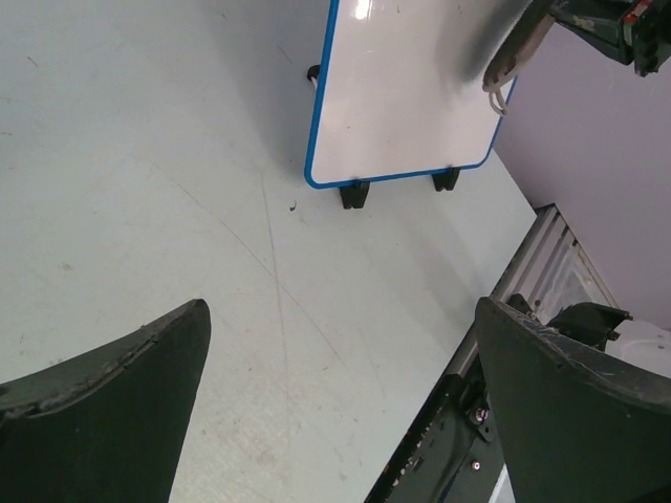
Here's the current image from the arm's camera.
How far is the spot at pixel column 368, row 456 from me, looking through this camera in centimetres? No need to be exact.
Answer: 43cm
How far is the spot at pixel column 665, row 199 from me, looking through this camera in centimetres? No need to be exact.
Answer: 63cm
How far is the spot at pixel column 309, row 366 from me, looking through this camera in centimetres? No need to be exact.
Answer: 42cm
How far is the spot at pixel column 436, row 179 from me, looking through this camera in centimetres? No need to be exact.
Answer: 58cm
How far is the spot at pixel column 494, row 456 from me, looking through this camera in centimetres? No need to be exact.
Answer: 51cm
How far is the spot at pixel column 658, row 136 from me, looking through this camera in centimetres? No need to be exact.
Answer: 59cm
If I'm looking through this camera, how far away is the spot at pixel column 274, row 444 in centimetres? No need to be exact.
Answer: 38cm
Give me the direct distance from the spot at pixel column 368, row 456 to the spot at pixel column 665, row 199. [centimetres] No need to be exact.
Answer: 56cm
